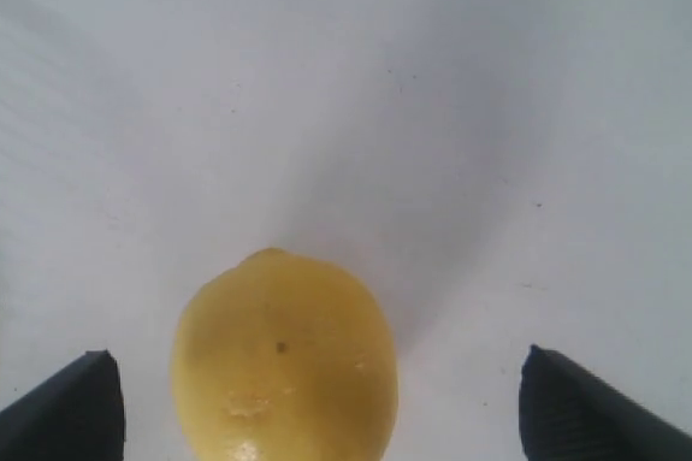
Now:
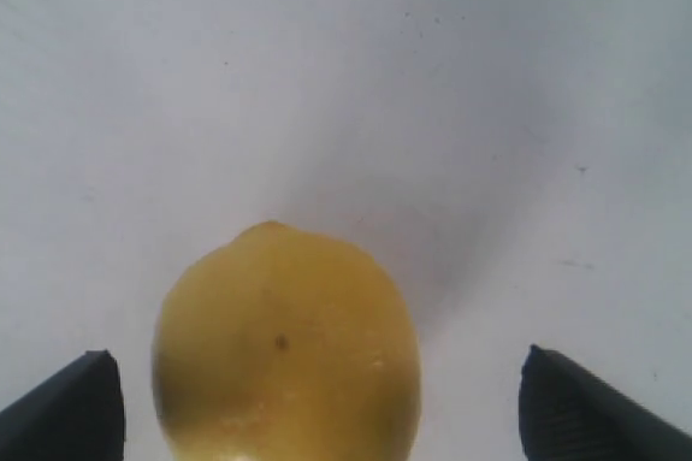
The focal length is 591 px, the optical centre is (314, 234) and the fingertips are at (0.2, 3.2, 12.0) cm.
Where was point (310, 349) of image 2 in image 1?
[305, 353]
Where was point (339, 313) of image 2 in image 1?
[329, 323]
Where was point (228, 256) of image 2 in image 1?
[235, 277]
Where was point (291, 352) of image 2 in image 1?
[289, 355]
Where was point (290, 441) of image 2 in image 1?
[288, 428]
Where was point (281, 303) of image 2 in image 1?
[280, 316]
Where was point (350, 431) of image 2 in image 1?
[338, 421]
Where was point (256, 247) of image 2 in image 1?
[260, 269]
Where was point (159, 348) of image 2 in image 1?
[176, 355]
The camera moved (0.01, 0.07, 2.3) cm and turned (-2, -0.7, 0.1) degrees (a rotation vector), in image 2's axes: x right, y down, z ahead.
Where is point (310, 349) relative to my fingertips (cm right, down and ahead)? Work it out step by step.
In image 1: (305, 353)
Lens distortion: small
Without the rotation = (305, 353) rotated by (2, 0.7, -0.1) degrees = (312, 332)
Disparity in y = 332 - 349 = -17 px
Pixels from centre = 332 - 234 = 98 px
Depth = (focal length * move down - pixels from centre * move ahead) / disparity = (591 * 0.07 - 98 * 2.3) / (-17) = (41.37 - 225.4) / (-17) = -184.03 / (-17) = 10.8 cm
Right of the camera = (x - centre x) * depth / focal length = (310 - 314) * 10.8 / 591 = -0.1 cm
Down from the camera = (y - centre y) * depth / focal length = (349 - 234) * 10.8 / 591 = 2.1 cm
From the fingertips = (right, down, depth) - fingertips = (-0.1, 2.1, 10.8) - (0.2, 3.2, 12.0) = (-0.3, -1.1, -1.2) cm
Between the fingers? maybe
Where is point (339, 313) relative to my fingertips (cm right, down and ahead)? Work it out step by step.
In image 1: (329, 323)
Lens distortion: small
Without the rotation = (329, 323) rotated by (2, 0.7, -0.1) degrees = (336, 302)
Disparity in y = 302 - 313 = -11 px
Pixels from centre = 302 - 234 = 68 px
Depth = (focal length * move down - pixels from centre * move ahead) / disparity = (591 * 0.07 - 68 * 2.3) / (-11) = (41.37 - 156.4) / (-11) = -115.03 / (-11) = 10.5 cm
Right of the camera = (x - centre x) * depth / focal length = (339 - 314) * 10.5 / 591 = 0.4 cm
Down from the camera = (y - centre y) * depth / focal length = (313 - 234) * 10.5 / 591 = 1.4 cm
From the fingertips = (right, down, depth) - fingertips = (0.4, 1.4, 10.5) - (0.2, 3.2, 12.0) = (0.2, -1.8, -1.5) cm
Between the fingers? no
